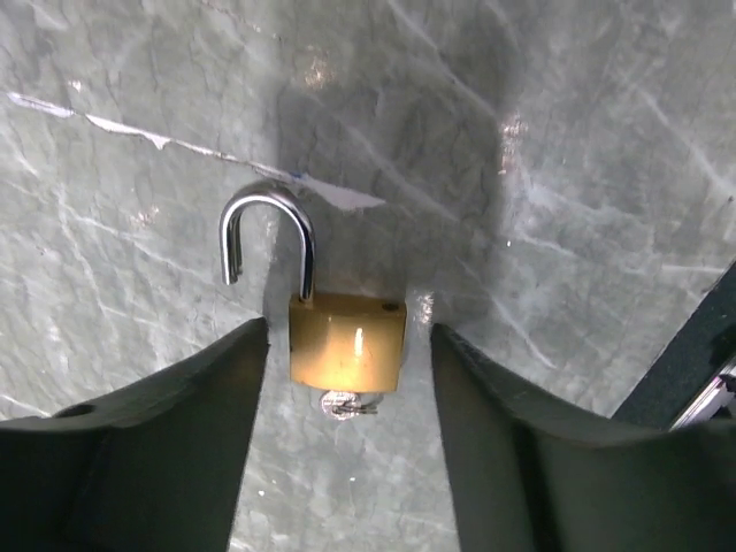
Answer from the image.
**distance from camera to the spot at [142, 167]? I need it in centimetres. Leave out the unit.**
13.2

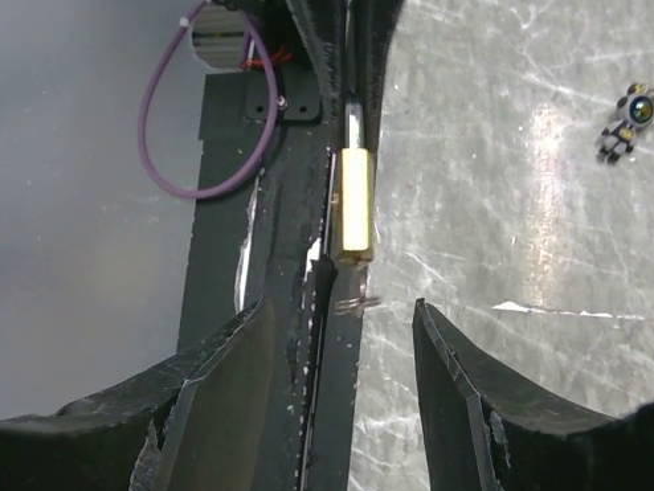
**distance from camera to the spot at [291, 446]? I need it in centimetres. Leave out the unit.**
41.4

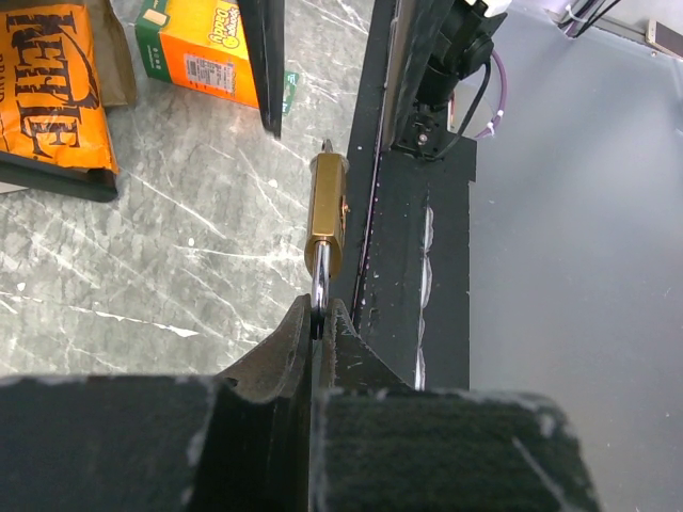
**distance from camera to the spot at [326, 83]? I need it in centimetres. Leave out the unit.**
52.1

